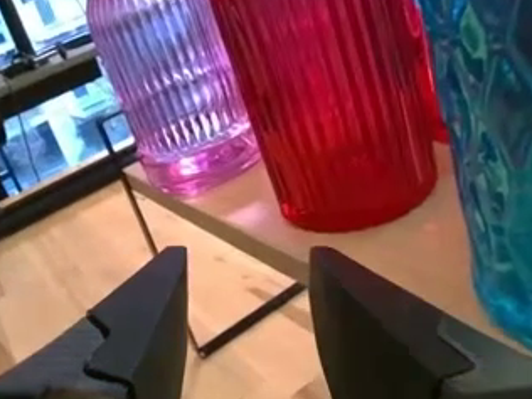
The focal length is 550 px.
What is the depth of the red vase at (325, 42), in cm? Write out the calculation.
Physical size ~ 5.4 cm
Endpoints: (231, 65), (403, 23)
Size in pixels = sqrt((403 - 231)**2 + (65 - 23)**2) = 177 px
Distance from the camera = focal length * physical size / size in pixels = 550 * 5.4 / 177 = 16.8 cm
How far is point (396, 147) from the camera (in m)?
0.169
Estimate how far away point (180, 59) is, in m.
0.238
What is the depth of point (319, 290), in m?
0.103
